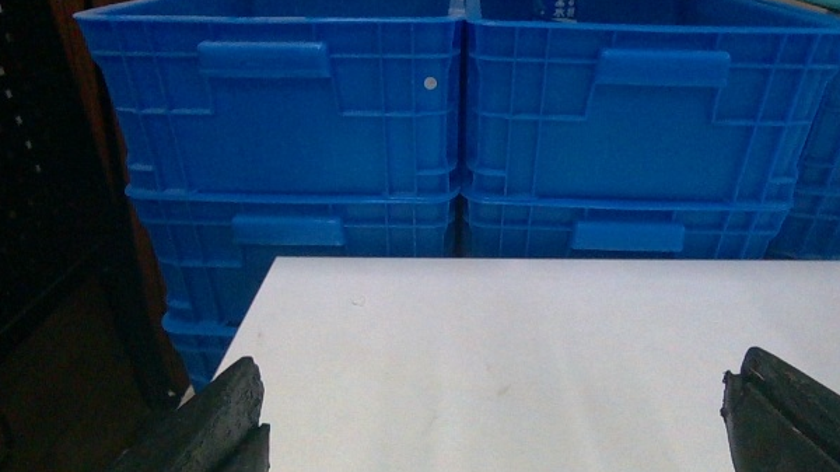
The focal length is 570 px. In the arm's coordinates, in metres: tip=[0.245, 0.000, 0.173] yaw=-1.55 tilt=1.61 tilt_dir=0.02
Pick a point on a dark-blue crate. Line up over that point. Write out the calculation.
Dark-blue crate: pixel (504, 224)
Going straight down, the gripper lands: below the picture
Gap right in the picture ≈ 0.043 m
Gap up in the picture ≈ 0.414 m
Picture right, in the arm's axes = (cos(yaw), sin(yaw)) = (cos(-1.55), sin(-1.55)) = (0.021, -1.000)
Picture up, in the arm's axes = (-sin(yaw), cos(yaw)) = (1.000, 0.021)
Move = gap right × picture right + gap up × picture up = 0.043 × (0.021, -1.000) + 0.414 × (1.000, 0.021) = (0.415, -0.034) m
New position = tip + move = (0.245, 0.000) + (0.415, -0.034) = (0.660, -0.034) m
Distance to move = √(0.415² + (-0.034)²) = 0.416 m
Lined up before moving (within 0.02 m)? 0.416 ≥ 0.02, so no
